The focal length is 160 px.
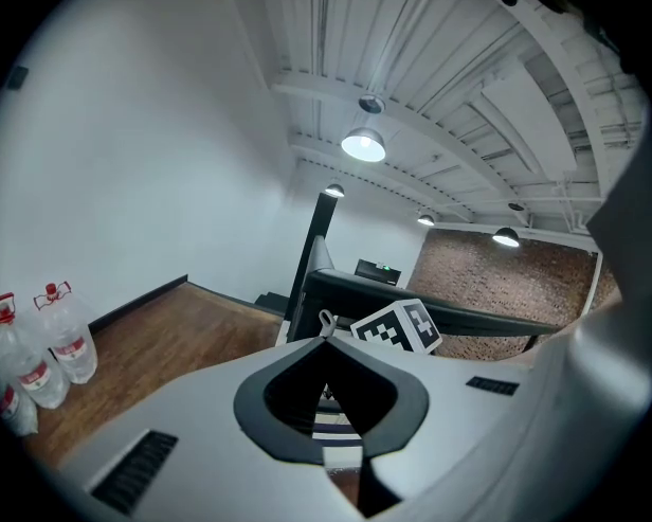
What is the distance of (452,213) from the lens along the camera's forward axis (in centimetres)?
501.4

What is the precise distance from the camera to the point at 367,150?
1634 millimetres

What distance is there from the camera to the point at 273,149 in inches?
107.74

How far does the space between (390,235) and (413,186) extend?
7.807ft

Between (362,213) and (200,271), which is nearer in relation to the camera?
(200,271)

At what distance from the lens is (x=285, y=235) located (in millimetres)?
5578

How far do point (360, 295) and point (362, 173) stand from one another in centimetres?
550.8

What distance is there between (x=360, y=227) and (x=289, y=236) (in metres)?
2.628

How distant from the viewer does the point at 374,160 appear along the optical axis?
1.699 m

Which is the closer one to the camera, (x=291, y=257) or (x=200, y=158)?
(x=200, y=158)

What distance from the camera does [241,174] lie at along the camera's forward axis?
2.054 m

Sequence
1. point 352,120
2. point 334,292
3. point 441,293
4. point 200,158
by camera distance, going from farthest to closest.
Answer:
1. point 441,293
2. point 352,120
3. point 200,158
4. point 334,292

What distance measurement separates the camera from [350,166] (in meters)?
4.610

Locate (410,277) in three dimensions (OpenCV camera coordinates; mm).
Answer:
(3689, 762, 6524)

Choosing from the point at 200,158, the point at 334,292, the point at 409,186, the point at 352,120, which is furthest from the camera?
the point at 409,186

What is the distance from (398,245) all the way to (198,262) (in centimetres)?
632.2

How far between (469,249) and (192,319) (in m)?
6.550

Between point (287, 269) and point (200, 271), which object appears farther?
point (287, 269)

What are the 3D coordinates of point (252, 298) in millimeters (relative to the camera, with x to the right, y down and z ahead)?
(-2252, 1146, 4617)

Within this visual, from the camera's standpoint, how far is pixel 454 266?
4.547 metres

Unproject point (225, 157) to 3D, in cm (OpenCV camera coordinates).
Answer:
(-121.8, -124.9, 154.5)

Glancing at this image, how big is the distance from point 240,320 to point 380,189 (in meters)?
5.953

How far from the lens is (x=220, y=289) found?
8.292ft
